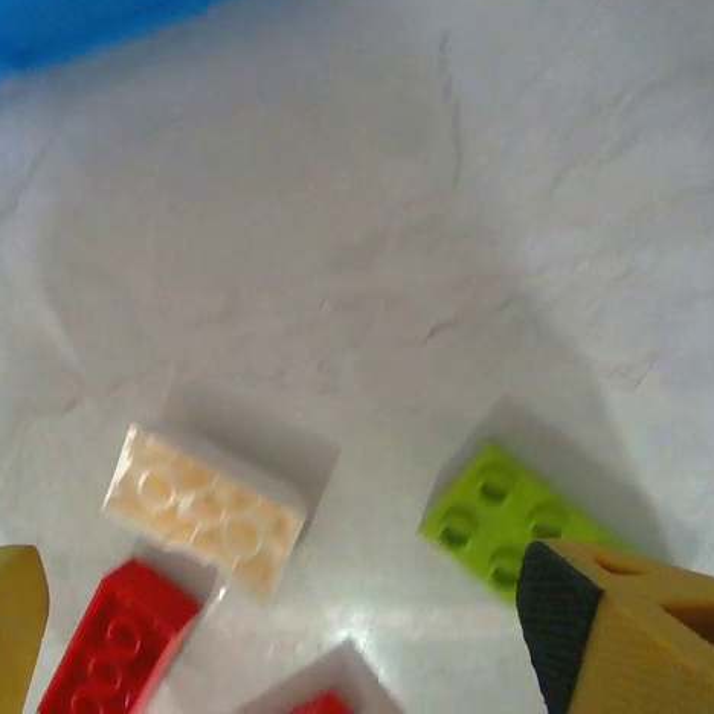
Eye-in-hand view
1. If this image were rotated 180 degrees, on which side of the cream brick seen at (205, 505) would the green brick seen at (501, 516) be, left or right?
Left
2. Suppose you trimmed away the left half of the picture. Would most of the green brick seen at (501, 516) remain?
Yes
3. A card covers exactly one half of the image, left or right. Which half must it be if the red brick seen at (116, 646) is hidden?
Left
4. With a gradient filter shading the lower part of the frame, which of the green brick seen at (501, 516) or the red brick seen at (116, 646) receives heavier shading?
The red brick
